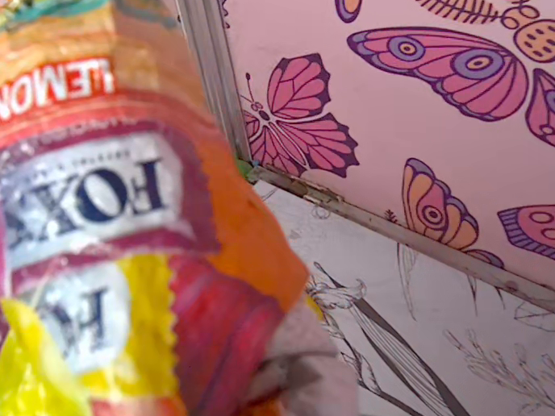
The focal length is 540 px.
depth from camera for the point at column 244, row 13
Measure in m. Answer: The point at column 244, row 13 sits about 0.571 meters away.
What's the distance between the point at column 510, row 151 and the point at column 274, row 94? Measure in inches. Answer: About 9.0 inches apart.
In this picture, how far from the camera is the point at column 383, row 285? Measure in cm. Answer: It's 56.2 centimeters away.
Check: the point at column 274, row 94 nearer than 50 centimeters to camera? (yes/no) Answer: no
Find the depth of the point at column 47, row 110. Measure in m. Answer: Estimated at 0.067 meters.
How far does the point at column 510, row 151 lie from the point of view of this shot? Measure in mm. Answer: Roughly 504 millimeters.
